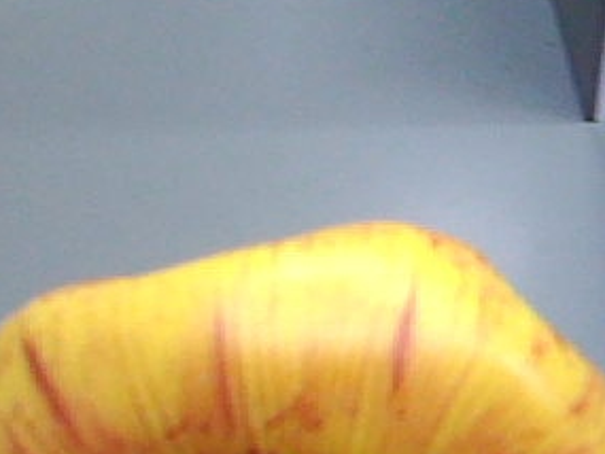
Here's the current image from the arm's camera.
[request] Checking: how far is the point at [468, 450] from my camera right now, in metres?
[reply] 0.087 metres
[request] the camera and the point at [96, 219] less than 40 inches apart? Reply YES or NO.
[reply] NO
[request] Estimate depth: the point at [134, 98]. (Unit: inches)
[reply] 63.4 inches
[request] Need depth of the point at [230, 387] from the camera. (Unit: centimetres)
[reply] 8.6 centimetres
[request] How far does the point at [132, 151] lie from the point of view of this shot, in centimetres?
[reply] 154.2 centimetres
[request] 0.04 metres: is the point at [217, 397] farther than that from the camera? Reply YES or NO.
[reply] YES
